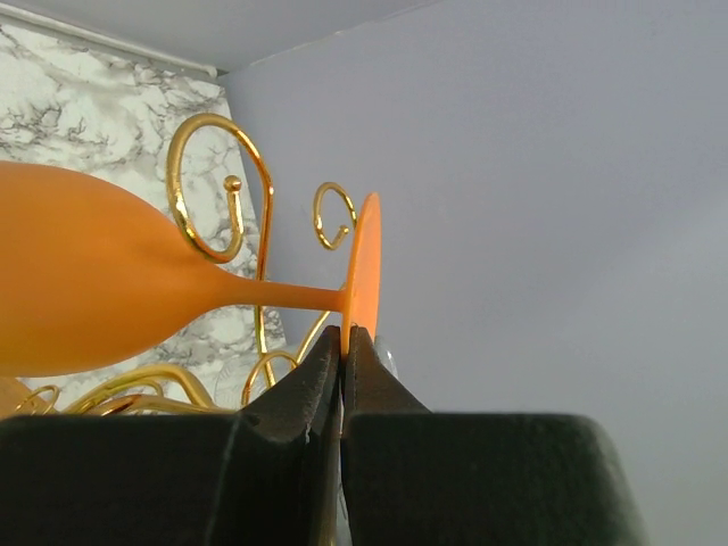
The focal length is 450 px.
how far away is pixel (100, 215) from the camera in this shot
Around 0.141 metres
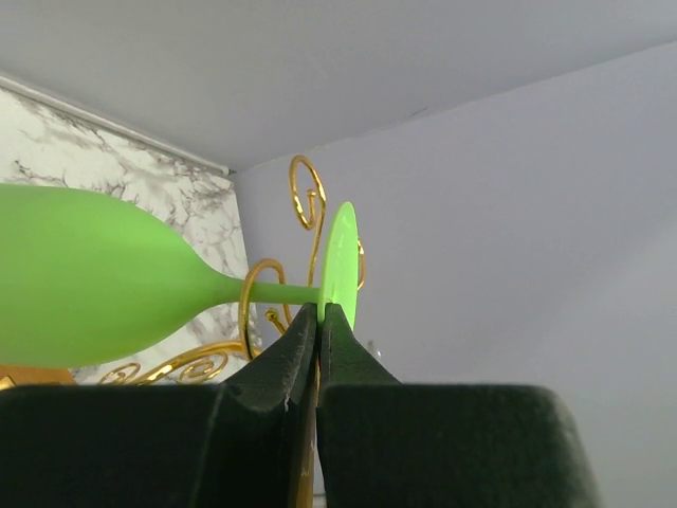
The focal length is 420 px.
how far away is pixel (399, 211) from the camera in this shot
Around 0.818 metres
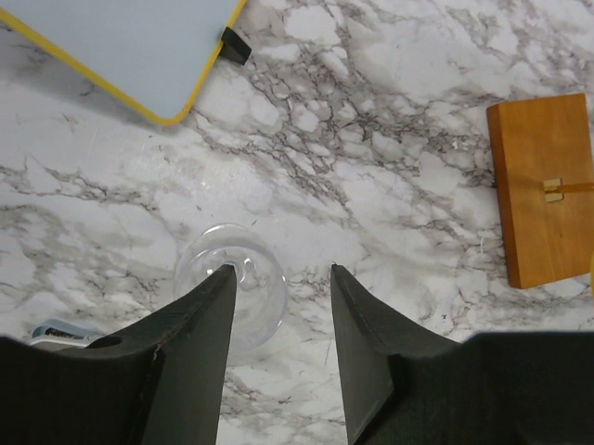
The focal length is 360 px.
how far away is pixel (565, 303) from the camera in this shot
Around 0.449 metres
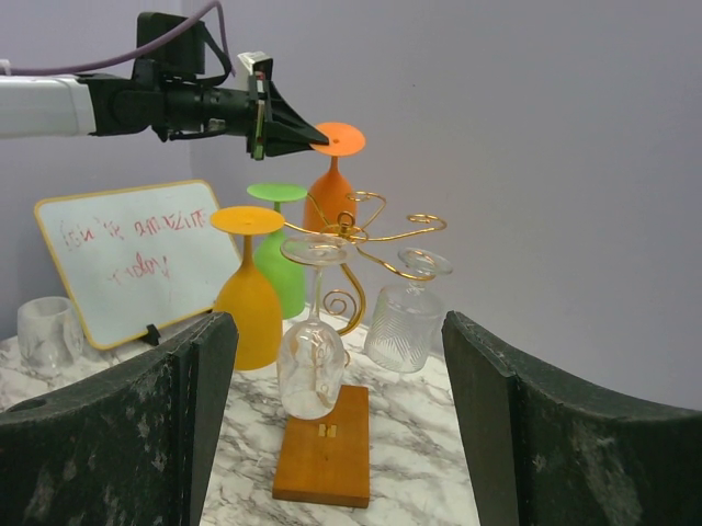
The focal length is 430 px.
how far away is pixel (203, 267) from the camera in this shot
Around 0.905 metres
